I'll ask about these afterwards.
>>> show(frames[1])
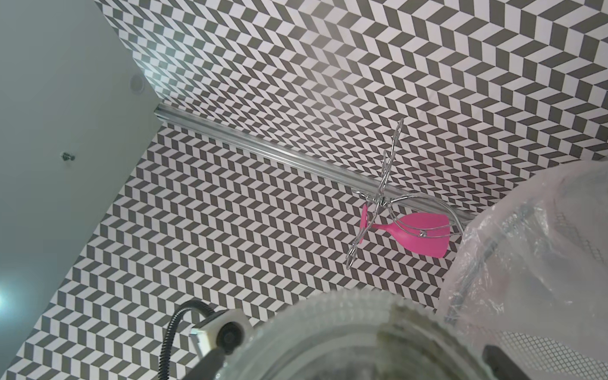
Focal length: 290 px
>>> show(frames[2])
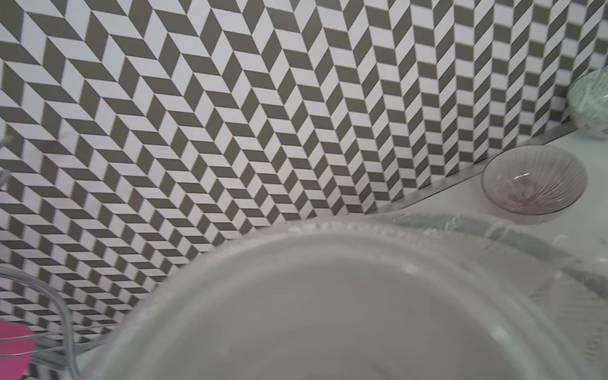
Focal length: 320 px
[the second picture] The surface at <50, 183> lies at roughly 424 mm from the camera.
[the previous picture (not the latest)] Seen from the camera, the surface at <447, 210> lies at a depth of 740 mm.
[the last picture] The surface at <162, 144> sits 424 mm from the camera.
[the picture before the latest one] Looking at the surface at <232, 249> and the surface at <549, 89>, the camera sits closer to the surface at <549, 89>.
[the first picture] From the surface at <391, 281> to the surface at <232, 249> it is 400 mm.
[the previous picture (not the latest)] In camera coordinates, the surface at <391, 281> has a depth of 705 mm.
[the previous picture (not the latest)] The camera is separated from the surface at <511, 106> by 420 mm.
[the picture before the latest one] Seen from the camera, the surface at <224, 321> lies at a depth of 241 mm.
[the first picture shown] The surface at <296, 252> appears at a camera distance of 727 mm.
